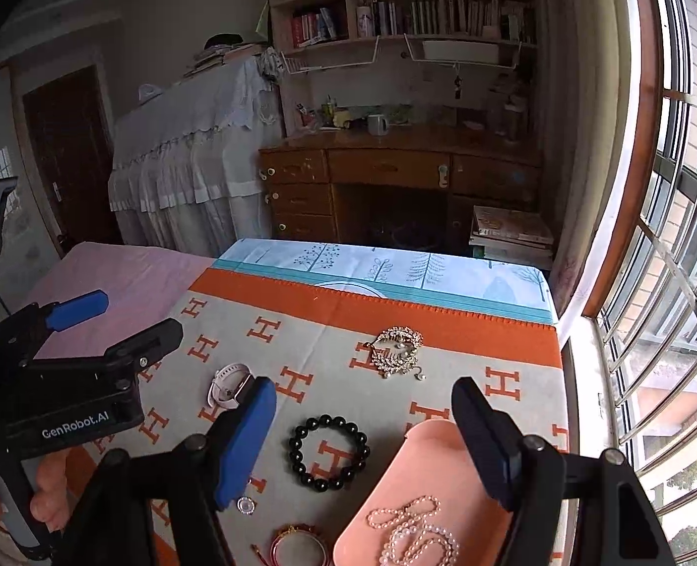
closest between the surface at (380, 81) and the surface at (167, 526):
surface at (167, 526)
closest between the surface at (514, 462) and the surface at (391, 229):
surface at (514, 462)
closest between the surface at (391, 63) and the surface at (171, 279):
surface at (171, 279)
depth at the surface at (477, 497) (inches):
8.7
